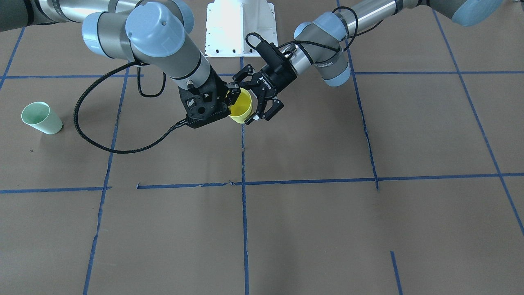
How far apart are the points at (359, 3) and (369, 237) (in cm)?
65.7
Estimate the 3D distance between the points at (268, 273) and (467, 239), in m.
0.566
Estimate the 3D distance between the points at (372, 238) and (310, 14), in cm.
86.6
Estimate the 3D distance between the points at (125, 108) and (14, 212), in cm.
41.2
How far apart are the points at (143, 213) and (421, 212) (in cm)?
79.4
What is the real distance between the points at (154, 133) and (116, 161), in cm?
13.7
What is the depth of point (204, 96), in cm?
54.2
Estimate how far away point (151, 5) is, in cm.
41.9
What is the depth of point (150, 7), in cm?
41.9
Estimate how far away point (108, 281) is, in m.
0.719
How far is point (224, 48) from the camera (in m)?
1.021
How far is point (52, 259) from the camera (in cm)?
73.0
